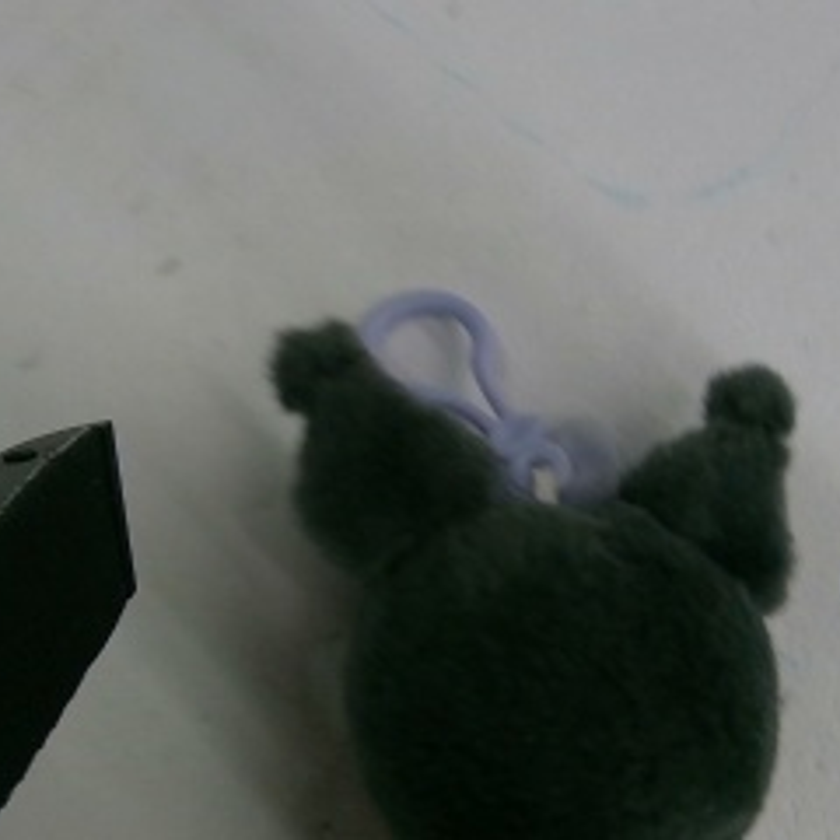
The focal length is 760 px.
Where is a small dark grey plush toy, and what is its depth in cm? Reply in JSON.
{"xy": [561, 673], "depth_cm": 9.4}
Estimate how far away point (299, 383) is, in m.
0.120
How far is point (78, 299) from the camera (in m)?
0.151
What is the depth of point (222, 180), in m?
0.159
